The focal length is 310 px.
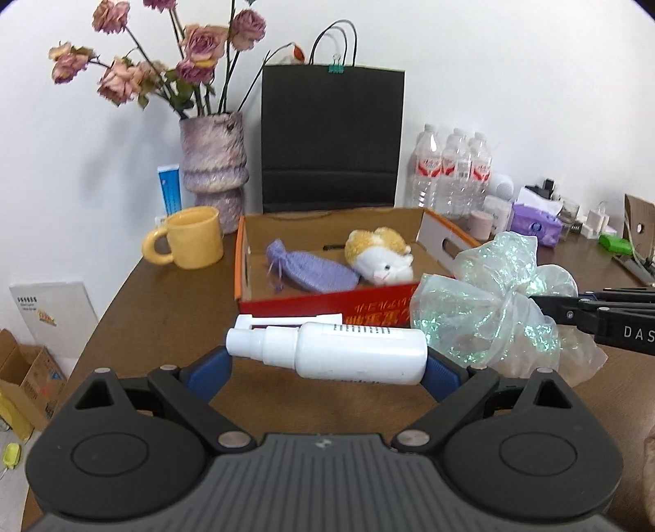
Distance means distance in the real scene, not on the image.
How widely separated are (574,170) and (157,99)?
121.1 cm

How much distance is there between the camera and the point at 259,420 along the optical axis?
0.247m

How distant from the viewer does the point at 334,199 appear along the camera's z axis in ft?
1.854

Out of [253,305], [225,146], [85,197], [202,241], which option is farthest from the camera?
[85,197]

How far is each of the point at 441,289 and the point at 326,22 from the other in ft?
2.048

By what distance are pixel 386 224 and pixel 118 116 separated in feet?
2.129

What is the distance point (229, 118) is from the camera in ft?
1.557

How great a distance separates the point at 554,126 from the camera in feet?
2.087

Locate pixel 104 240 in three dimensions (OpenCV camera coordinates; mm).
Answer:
(-588, -93, 658)

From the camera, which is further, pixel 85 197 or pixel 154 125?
pixel 85 197

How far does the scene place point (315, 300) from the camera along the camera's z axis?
0.300 m

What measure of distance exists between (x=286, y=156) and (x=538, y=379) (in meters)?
0.523

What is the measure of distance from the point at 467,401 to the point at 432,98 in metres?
0.717

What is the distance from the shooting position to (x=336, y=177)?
1.785 feet

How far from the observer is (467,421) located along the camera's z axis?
0.068 m

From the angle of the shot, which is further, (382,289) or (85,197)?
(85,197)

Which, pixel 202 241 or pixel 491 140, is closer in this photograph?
pixel 202 241

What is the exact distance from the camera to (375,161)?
531mm

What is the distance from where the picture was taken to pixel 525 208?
0.605 meters

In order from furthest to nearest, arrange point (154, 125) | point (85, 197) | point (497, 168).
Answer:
1. point (497, 168)
2. point (85, 197)
3. point (154, 125)

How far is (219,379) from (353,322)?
0.218m

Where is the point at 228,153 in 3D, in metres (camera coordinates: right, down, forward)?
(-0.176, -0.223, 0.508)

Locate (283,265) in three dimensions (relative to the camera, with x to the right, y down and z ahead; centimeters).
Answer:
(-5.7, -1.4, 42.0)
